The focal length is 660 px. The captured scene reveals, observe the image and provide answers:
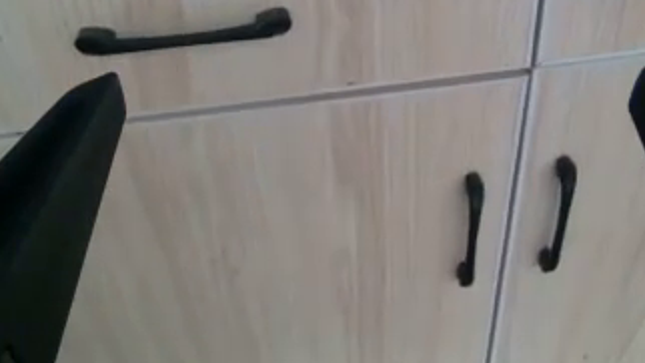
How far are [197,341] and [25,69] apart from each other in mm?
325

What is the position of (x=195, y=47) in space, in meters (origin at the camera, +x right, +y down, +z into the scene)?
(-0.082, -0.086, 0.414)

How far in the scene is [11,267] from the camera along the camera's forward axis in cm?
7.8

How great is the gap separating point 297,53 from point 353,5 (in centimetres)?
5.0

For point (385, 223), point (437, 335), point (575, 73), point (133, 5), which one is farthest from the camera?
point (437, 335)

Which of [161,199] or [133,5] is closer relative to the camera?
[133,5]

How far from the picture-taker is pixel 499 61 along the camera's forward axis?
0.455 m

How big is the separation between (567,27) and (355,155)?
178 mm

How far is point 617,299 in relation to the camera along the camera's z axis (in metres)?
0.706

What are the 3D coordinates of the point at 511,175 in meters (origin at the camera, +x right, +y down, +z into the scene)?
(0.154, -0.006, 0.539)

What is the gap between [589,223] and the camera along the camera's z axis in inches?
23.75

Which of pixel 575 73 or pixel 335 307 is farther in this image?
pixel 335 307

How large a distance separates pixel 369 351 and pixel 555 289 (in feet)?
0.651

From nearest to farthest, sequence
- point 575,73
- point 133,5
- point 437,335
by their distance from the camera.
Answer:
1. point 133,5
2. point 575,73
3. point 437,335

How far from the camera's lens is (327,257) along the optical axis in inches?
22.71

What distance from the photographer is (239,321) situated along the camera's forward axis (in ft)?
2.044

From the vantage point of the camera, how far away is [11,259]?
7.9 centimetres

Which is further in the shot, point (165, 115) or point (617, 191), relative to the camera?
point (617, 191)

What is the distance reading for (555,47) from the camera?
0.455 metres

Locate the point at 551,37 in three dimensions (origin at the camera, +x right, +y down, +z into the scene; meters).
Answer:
(0.159, -0.101, 0.447)

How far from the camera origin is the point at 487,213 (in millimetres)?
568

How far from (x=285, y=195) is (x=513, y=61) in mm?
199

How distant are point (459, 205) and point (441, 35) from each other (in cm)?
17.2
